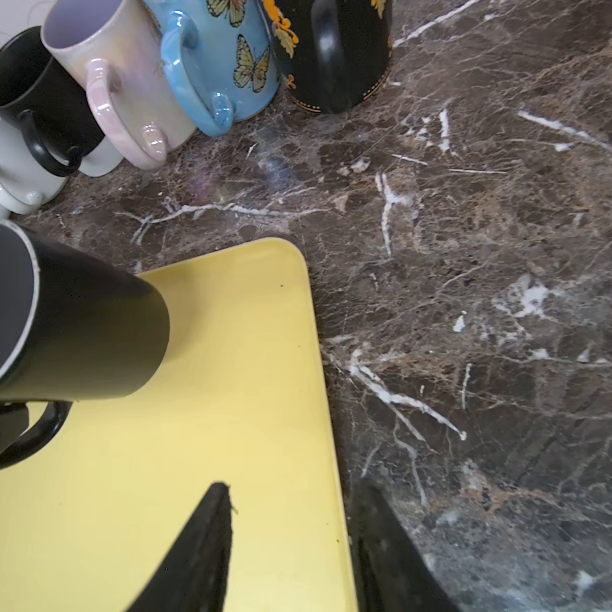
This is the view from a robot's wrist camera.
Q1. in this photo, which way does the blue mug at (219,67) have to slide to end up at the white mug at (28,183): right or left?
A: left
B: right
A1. A: left

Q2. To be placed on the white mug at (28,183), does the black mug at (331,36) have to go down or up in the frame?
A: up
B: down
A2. B: down

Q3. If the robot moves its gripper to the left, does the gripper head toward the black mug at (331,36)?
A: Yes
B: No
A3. B: No

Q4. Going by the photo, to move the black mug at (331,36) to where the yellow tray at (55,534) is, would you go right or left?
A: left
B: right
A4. A: left

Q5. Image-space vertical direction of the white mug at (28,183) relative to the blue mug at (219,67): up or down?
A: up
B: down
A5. B: down

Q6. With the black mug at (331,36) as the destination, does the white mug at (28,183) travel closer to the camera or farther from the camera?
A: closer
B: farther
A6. A: closer

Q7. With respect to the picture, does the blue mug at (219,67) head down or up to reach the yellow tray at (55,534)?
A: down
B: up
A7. A: down

